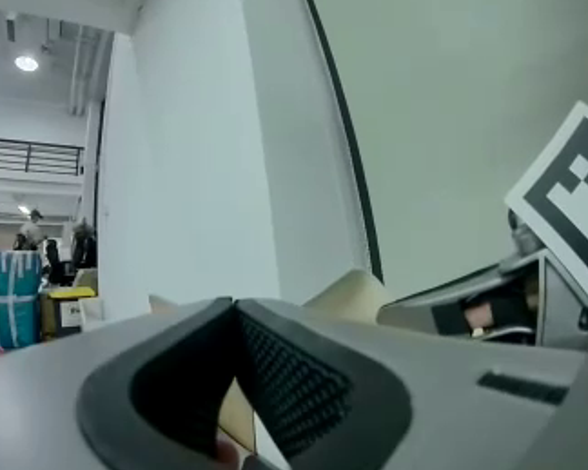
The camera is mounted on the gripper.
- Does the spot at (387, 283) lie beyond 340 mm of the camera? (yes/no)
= Yes.
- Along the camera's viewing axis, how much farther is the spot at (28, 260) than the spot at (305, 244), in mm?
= 1370
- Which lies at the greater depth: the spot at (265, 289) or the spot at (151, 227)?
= spot at (151, 227)
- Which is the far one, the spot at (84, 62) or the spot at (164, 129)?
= spot at (84, 62)
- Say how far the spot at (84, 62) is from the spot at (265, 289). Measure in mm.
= 6265
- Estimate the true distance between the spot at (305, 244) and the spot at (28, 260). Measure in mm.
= 2777
